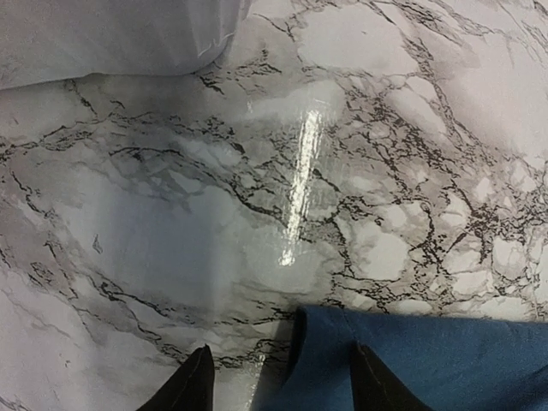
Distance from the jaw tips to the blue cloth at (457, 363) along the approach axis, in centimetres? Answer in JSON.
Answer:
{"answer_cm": 0.9}
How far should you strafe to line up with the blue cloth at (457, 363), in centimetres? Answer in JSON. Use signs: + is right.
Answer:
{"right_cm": 8.9}
